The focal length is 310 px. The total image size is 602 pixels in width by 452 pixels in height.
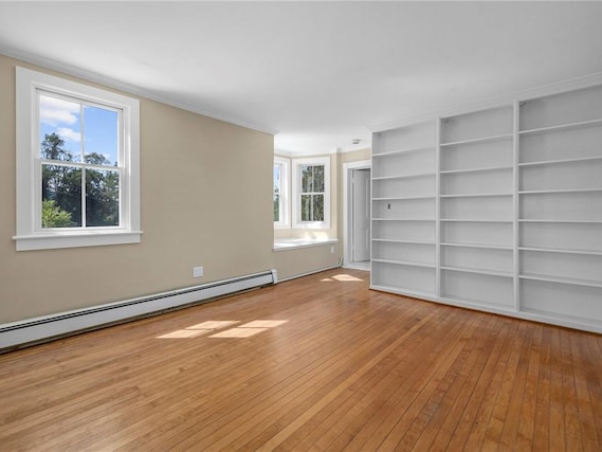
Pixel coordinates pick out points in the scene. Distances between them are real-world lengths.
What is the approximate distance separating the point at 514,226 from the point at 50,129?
199 inches

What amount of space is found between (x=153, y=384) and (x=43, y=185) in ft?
7.22

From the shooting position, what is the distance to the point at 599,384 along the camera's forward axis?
89.2 inches

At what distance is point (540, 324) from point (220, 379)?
3474 millimetres

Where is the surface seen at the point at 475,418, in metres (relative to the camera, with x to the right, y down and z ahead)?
(1.04, 1.14, 1.88)

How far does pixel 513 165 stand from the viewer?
12.1ft

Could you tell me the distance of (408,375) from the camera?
93.3 inches

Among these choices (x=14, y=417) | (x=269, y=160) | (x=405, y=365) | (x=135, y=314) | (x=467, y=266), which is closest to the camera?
(x=14, y=417)

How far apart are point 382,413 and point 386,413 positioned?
0.03m

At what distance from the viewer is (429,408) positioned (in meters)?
1.97

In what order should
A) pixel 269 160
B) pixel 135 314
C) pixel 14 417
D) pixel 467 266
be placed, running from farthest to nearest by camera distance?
pixel 269 160
pixel 467 266
pixel 135 314
pixel 14 417

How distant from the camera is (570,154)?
347cm

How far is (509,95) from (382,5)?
2.41 metres

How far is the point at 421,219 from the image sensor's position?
14.9 feet

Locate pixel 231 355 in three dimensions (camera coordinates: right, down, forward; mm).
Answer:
(-599, 1106, 2692)

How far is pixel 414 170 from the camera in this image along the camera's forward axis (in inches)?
186

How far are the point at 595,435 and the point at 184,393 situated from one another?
7.98 ft

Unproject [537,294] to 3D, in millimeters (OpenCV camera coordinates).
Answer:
(2760, 801, 3693)

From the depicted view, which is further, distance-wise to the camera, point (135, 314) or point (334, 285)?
point (334, 285)

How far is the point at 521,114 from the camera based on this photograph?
3.75 metres

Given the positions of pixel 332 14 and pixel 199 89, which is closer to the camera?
pixel 332 14

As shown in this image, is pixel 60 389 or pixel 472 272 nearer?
pixel 60 389

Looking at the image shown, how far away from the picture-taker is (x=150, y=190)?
374 cm
